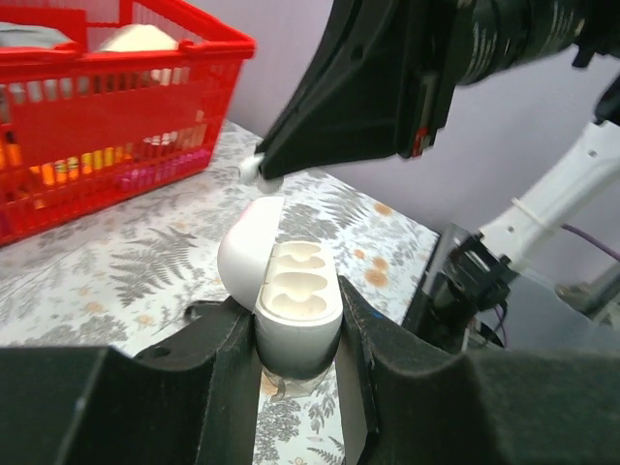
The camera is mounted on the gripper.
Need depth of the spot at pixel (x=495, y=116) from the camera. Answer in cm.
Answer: 68.6 centimeters.
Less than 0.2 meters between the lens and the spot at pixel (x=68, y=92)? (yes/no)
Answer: No
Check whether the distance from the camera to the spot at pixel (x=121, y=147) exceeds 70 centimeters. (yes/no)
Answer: No
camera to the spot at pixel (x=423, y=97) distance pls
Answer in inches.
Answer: The spot at pixel (x=423, y=97) sits about 7.6 inches away.
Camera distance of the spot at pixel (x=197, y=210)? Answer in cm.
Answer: I'd estimate 61.9 centimeters.
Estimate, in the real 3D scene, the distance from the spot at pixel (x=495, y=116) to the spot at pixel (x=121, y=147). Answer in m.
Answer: I'd say 0.629 meters.
